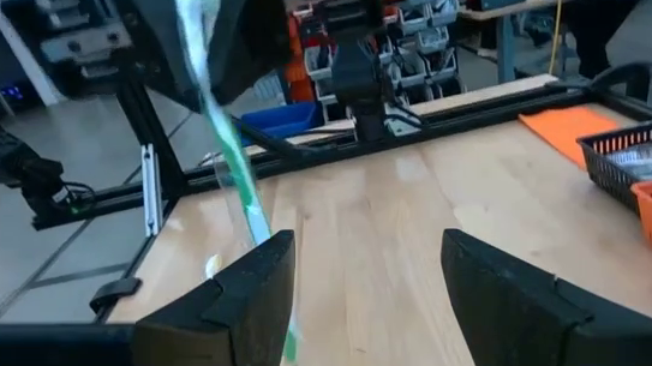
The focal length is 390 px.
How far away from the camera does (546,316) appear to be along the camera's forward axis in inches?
2.44

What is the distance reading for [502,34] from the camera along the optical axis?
2228mm

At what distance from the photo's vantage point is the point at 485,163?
545mm

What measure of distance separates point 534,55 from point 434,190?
3332mm

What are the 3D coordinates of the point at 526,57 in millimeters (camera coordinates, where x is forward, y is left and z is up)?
(3233, -1696, 1068)

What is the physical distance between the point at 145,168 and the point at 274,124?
1.885 metres

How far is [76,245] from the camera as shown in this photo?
8.353 ft

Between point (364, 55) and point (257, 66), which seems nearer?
point (257, 66)

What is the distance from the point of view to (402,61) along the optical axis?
2.178m

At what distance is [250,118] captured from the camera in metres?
2.560

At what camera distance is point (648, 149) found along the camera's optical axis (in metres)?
0.402

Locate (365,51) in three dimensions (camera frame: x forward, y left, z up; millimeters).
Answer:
(586, -60, 201)

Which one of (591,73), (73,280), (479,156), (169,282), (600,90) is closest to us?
(169,282)

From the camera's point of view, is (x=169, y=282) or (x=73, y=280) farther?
(x=73, y=280)

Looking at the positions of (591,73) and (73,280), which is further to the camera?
(591,73)

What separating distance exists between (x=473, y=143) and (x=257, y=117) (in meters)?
2.070

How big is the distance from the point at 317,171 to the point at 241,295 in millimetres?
588

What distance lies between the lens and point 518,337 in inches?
2.76

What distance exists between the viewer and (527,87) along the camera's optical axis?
73.1 centimetres

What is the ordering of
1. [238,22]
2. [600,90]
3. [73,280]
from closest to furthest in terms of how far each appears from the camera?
[238,22], [600,90], [73,280]

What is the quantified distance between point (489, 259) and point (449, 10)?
2.204 meters

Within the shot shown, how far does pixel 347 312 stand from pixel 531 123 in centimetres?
44.0

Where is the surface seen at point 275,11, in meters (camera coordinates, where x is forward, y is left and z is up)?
(0.192, 0.025, 0.086)
